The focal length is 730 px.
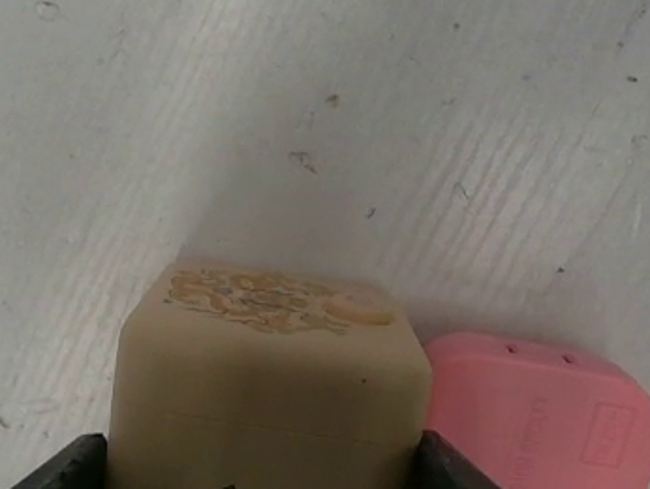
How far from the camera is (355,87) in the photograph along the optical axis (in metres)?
0.17

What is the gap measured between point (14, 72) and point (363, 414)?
11.1 centimetres

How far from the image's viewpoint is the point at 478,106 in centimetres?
17.2

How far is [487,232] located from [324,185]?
0.04m

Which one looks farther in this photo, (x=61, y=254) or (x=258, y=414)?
(x=61, y=254)

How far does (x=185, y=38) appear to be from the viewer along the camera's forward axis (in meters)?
0.17

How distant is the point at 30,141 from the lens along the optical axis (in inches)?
6.66

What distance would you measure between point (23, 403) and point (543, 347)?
0.424 feet

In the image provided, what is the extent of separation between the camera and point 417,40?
169 millimetres

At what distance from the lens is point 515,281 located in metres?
0.18

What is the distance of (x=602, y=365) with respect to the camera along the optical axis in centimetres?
16.5

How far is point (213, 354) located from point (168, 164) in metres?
0.07

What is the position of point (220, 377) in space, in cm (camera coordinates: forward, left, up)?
(12.1, 1.8, -2.2)

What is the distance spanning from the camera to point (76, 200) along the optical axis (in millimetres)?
172

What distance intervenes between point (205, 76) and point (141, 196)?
0.03m

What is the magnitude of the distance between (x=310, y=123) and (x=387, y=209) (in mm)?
27

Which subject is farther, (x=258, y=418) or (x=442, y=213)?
(x=442, y=213)

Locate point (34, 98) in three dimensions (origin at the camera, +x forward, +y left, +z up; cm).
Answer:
(16.8, 6.6, 3.3)

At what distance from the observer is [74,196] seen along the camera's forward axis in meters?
0.17

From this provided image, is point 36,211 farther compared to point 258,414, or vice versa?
point 36,211

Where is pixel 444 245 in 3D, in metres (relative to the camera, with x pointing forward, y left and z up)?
(0.178, -0.029, -0.001)
